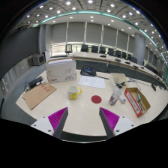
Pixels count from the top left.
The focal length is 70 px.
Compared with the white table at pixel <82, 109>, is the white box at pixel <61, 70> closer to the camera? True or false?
false

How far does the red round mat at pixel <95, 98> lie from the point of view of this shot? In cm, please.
54.5 cm

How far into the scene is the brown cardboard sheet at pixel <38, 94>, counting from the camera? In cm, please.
51.0 cm

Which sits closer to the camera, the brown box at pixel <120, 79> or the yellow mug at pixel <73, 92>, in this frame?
the yellow mug

